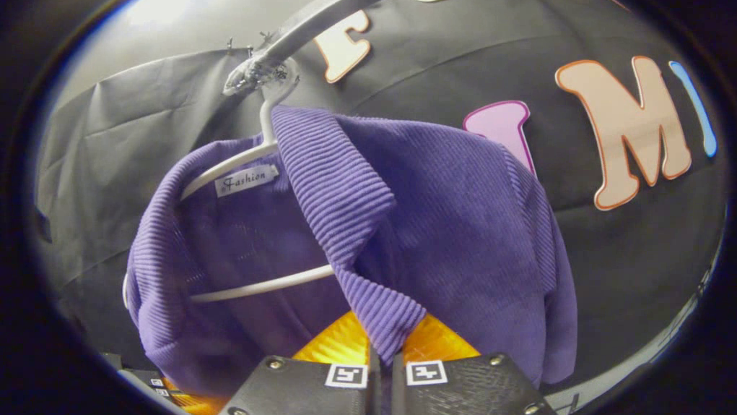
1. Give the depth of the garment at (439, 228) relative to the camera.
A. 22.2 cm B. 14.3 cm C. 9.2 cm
B
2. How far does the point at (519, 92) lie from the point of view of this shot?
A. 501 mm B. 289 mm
B
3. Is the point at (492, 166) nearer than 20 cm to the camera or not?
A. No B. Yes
B
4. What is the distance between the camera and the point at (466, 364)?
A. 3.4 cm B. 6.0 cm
B
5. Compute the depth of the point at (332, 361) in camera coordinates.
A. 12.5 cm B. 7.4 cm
B
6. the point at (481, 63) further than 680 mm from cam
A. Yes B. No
B
